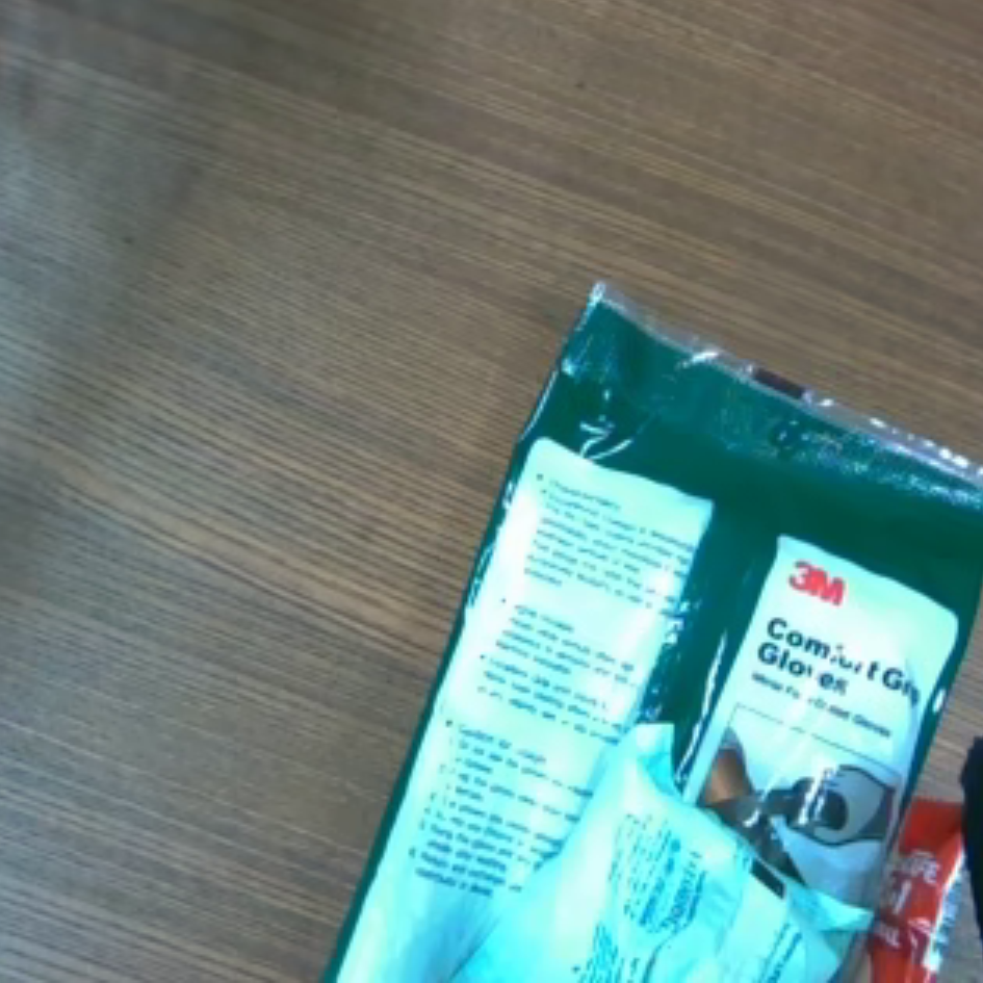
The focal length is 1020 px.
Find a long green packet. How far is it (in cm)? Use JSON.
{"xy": [725, 588], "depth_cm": 26.8}
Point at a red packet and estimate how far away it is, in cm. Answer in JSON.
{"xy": [931, 915], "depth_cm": 25.1}
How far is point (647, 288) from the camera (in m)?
0.296
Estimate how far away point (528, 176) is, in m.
0.299
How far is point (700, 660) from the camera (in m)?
0.265
